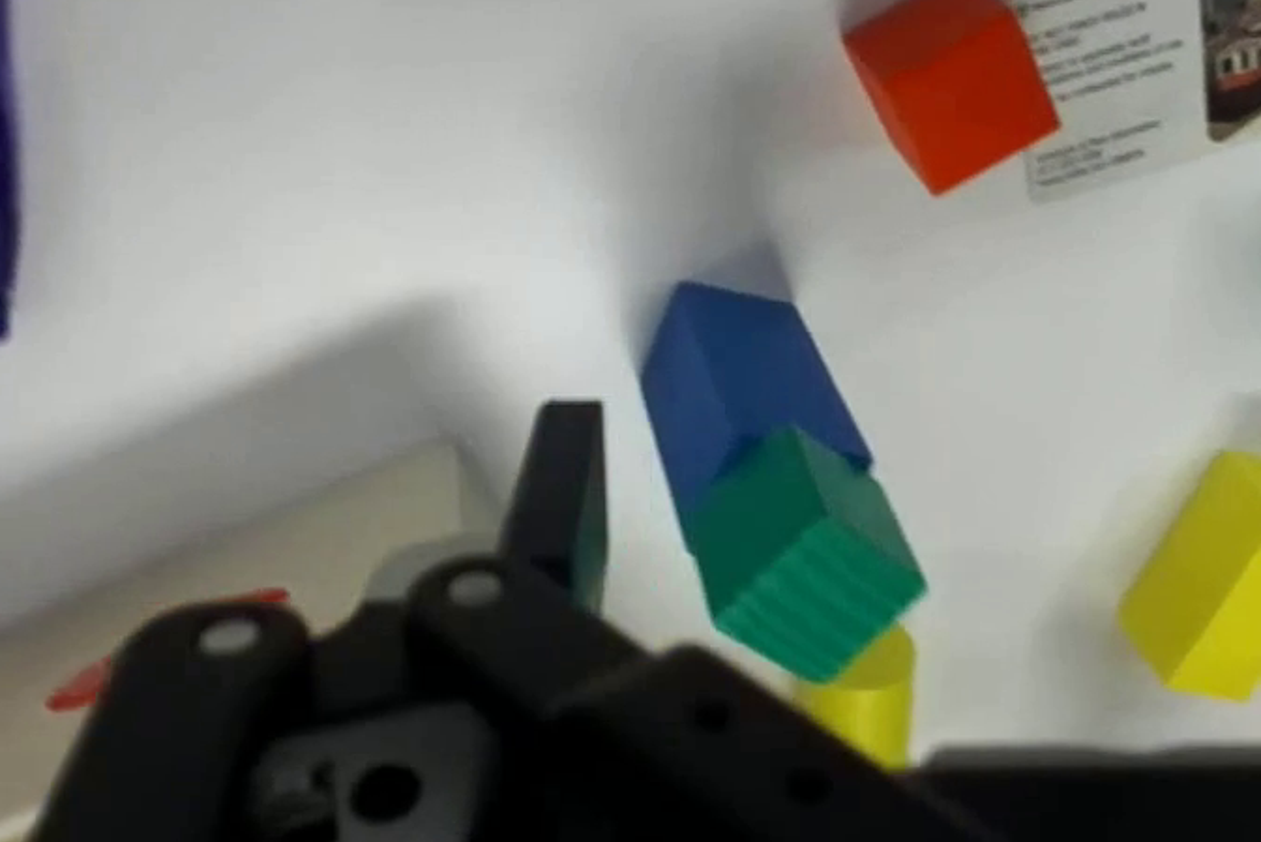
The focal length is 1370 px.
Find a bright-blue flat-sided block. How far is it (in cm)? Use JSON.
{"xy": [739, 381], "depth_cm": 27.8}
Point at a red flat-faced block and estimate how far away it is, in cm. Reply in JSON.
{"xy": [939, 53], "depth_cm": 26.2}
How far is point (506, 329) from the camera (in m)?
0.30
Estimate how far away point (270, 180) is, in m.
0.28
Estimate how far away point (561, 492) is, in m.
0.14
